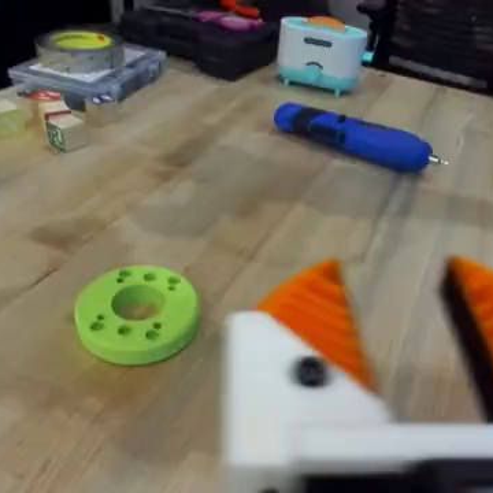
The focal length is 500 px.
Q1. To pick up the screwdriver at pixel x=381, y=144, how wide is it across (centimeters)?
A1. My estimate is 4.6 centimeters.

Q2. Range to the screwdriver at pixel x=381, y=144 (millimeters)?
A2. 596 millimeters.

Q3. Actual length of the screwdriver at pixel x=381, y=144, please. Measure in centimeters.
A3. It measures roughly 22.2 centimeters.

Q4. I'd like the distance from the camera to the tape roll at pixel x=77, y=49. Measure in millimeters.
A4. About 651 millimeters.

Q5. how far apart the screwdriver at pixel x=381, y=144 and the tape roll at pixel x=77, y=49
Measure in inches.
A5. About 16.2 inches apart.

